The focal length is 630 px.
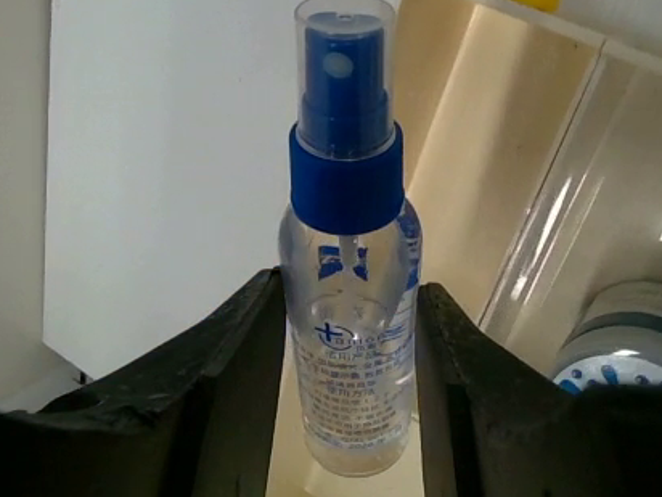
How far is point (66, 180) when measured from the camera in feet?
1.54

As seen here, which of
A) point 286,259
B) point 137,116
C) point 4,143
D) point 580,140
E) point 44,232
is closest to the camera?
point 286,259

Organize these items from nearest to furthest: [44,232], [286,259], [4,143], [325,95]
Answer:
[325,95]
[286,259]
[4,143]
[44,232]

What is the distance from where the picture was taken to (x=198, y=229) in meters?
0.41

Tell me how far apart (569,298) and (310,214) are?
202mm

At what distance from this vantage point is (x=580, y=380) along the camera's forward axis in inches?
8.59

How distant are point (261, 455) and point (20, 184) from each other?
0.41 meters

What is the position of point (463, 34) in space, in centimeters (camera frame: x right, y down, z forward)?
(5.9, -9.6, 27.5)

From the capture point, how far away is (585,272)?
277 mm

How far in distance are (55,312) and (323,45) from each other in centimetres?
48.7

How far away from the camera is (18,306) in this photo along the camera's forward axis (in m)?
0.51

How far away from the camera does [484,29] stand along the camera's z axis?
27.1 cm

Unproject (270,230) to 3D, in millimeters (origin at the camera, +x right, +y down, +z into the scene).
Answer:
(-35, -11, 377)

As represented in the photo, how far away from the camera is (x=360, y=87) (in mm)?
103

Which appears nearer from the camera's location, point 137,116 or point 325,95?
point 325,95

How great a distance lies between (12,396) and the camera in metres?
0.55

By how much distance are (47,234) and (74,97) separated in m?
0.12

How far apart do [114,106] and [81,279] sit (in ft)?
0.48

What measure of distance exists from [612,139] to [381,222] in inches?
6.94

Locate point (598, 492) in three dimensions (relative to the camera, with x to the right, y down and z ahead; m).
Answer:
(0.018, 0.016, 0.041)

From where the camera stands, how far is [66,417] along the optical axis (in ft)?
0.22

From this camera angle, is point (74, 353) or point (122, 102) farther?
point (74, 353)

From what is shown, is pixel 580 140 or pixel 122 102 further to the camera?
pixel 122 102
